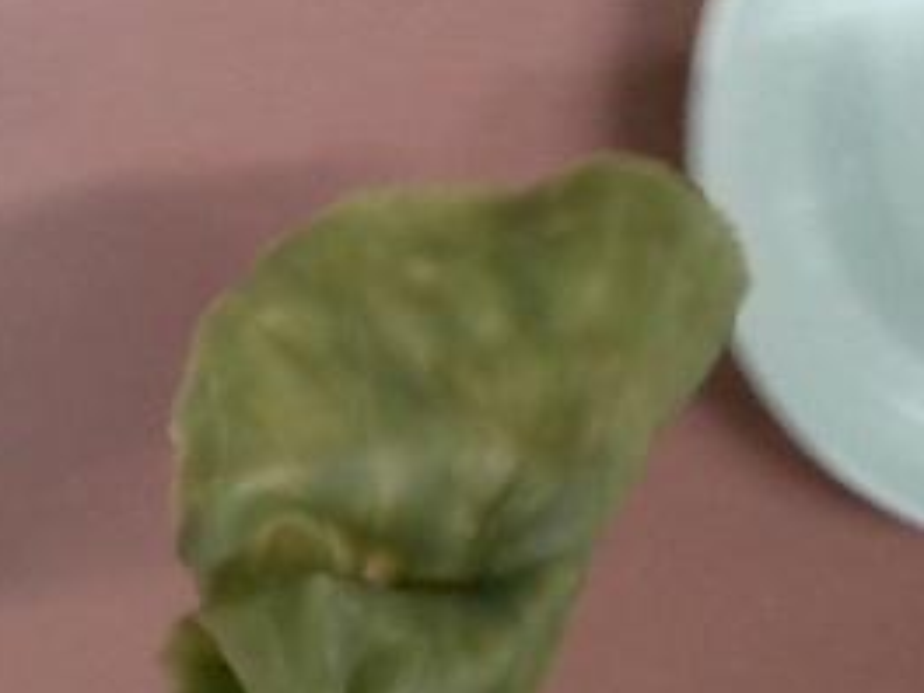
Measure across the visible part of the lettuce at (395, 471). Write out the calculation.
True size: about 5.4 cm
Edge pixels: (185, 360), (587, 573)
Size in the image = sqrt((587 - 185)^2 + (573 - 360)^2) = 455 px
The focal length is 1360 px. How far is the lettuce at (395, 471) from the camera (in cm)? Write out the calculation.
Distance = focal length * true size / size in the image = 1360 * 5.4 / 455 = 16.1 cm
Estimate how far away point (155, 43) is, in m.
0.274
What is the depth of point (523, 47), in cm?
27.7
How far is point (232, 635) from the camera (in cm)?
14.8
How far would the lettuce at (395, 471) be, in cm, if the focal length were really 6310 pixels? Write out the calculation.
Distance = focal length * true size / size in the image = 6310 * 5.4 / 455 = 74.9 cm
